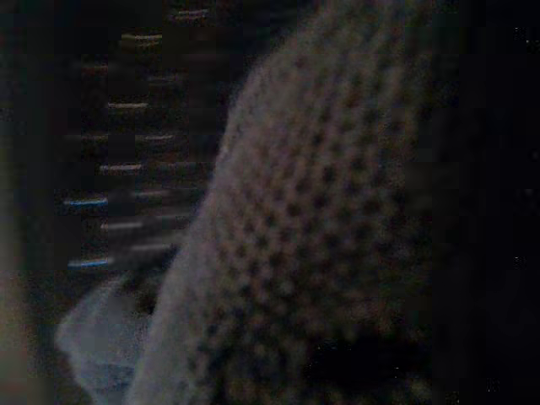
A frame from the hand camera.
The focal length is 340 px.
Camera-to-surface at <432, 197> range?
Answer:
About 6.1 centimetres.
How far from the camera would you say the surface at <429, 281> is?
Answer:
About 6.1 centimetres.
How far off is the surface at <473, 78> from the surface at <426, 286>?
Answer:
About 3.8 centimetres.
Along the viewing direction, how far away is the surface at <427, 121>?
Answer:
About 6.1 centimetres.
